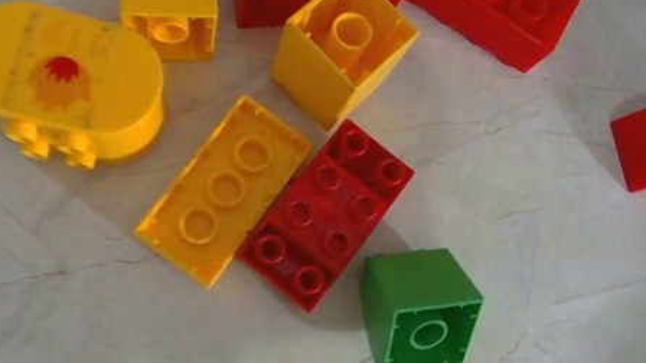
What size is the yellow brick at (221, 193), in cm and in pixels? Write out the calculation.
True size ≈ 6.3 cm
Edge pixels: (172, 260), (277, 118)
Size in the image = √((277 - 172)² + (260 - 118)²) = 177 px
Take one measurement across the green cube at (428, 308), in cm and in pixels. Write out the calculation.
True size ≈ 4.1 cm
Edge pixels: (363, 317), (482, 302)
Size in the image = √((482 - 363)² + (317 - 302)²) = 120 px
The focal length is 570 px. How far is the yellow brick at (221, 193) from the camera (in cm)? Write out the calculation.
Depth = focal length × true size / size in the image = 570 × 6.3 / 177 = 20.3 cm
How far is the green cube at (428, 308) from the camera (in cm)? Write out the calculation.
Depth = focal length × true size / size in the image = 570 × 4.1 / 120 = 19.5 cm
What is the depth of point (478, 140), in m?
0.228
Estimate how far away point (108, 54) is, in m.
0.178
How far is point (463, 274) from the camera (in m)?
0.192
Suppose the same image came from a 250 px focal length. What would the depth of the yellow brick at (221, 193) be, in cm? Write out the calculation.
Depth = focal length × true size / size in the image = 250 × 6.3 / 177 = 8.9 cm
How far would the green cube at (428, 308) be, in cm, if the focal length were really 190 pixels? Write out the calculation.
Depth = focal length × true size / size in the image = 190 × 4.1 / 120 = 6.5 cm
